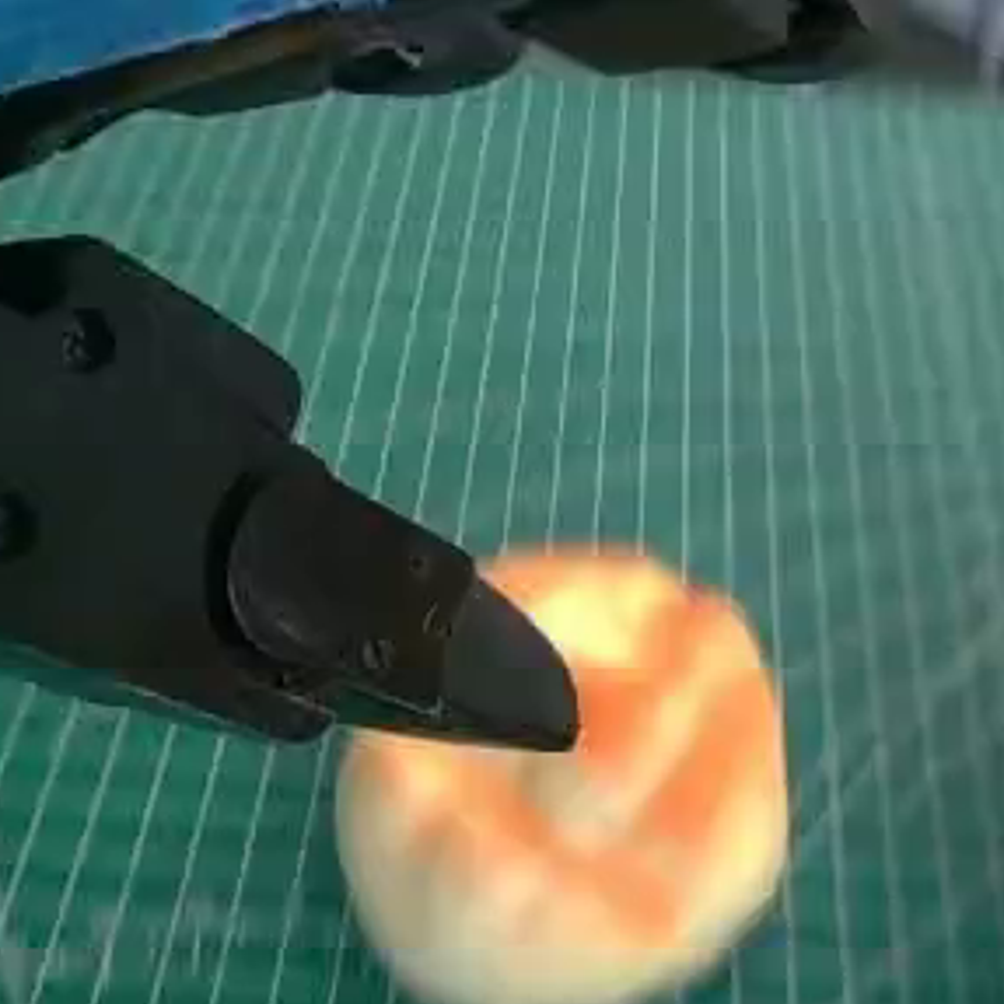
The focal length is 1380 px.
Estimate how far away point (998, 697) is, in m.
0.274
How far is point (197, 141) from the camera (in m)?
0.378
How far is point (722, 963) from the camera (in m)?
0.235
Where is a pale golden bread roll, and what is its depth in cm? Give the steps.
Location: (536, 890)
Edge pixels: (338, 808), (781, 771)
Size in pixels = √((781 - 338)² + (808 - 771)²) = 445 px
Real size ≈ 6.9 cm
Depth = focal length · real size / size in pixels = 1380 · 6.9 / 445 = 21.4 cm
